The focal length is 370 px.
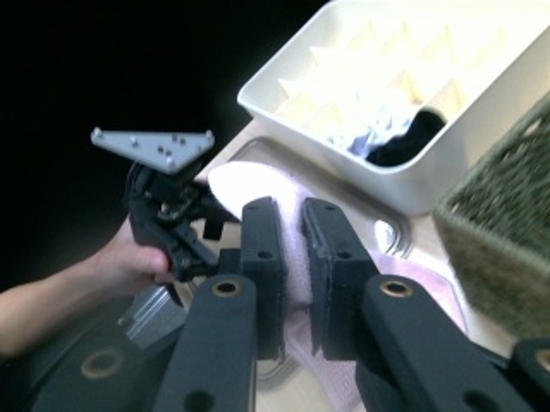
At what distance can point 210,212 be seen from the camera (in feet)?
1.11

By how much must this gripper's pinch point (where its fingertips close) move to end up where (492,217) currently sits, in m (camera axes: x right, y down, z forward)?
(0.128, 0.001, 0.118)

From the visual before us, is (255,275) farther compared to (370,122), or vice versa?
(370,122)

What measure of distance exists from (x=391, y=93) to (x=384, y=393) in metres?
0.34

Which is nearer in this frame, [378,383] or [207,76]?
[378,383]

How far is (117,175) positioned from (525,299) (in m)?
1.27

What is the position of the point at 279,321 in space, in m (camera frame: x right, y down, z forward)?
(0.001, 0.025, 0.080)

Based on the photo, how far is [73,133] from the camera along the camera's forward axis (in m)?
1.13

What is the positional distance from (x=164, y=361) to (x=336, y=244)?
0.138 ft

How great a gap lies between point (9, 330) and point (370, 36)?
1.855ft

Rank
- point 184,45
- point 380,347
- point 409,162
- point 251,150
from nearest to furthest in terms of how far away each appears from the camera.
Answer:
point 380,347, point 409,162, point 251,150, point 184,45

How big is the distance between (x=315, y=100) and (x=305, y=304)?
401mm

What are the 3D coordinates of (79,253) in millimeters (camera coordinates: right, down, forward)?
(-702, 170, 1303)

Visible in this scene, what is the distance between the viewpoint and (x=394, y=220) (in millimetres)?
348

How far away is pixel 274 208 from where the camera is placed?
10.7 centimetres

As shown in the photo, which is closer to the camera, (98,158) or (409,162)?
(409,162)

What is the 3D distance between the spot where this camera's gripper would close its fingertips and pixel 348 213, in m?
0.28

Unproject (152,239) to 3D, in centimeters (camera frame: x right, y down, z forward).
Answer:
(-10.0, 2.7, 29.9)

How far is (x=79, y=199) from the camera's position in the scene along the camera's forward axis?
122.6 centimetres

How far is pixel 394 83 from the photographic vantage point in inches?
15.48

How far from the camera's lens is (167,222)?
1.004ft

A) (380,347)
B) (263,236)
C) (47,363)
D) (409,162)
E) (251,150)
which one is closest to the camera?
(380,347)

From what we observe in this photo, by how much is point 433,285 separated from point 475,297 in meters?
0.16

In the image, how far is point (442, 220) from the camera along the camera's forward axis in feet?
0.65

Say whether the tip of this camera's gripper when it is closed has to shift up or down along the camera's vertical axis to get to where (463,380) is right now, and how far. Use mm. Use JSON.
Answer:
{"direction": "down", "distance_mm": 17}

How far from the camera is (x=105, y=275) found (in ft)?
1.17

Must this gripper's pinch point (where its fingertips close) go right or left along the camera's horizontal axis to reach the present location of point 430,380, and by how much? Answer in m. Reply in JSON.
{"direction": "right", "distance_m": 0.018}
